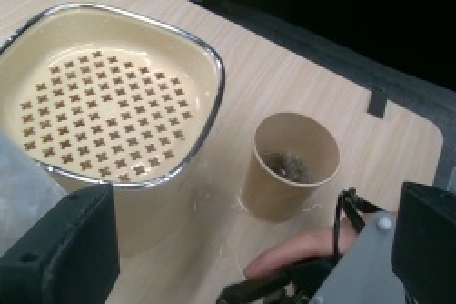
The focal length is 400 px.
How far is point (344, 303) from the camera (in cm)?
18.5
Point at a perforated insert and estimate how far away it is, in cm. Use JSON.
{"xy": [108, 122], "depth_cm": 26.7}
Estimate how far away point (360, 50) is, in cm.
133.0
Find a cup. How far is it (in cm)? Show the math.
Position in the image: (295, 150)
Edges: (243, 203), (320, 126)
Size in pixels = sqrt((320 - 243)^2 + (203 - 126)^2) = 109 px
Actual size ≈ 9.5 cm
Depth = focal length * actual size / size in pixels = 400 * 9.5 / 109 = 34.9 cm
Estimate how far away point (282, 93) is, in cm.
45.6
